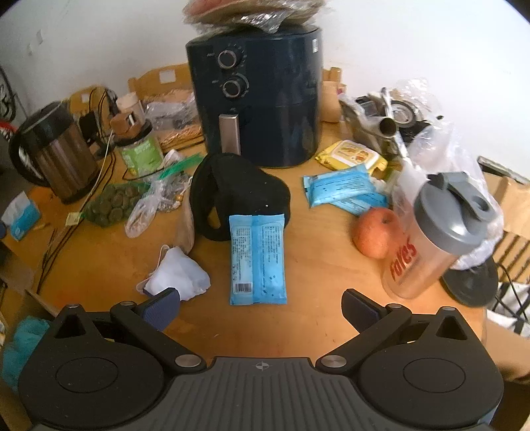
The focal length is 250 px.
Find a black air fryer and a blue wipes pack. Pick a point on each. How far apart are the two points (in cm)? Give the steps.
Black air fryer: at (262, 93), depth ≈ 35.6 cm
Blue wipes pack: at (258, 262), depth ≈ 33.1 cm
Gap in the image plane ≈ 26.2 cm
Depth gap = 35.6 - 33.1 = 2.5 cm
Straight-line distance = √(gap in the image plane² + depth gap²) = √(26.2² + 2.5²) = 26.3 cm
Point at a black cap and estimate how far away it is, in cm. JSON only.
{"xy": [237, 196], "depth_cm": 33.5}
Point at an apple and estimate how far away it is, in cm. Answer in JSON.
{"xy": [378, 232], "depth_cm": 31.7}
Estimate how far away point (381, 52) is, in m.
0.481
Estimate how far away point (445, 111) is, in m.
0.521
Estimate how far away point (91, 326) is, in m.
0.065
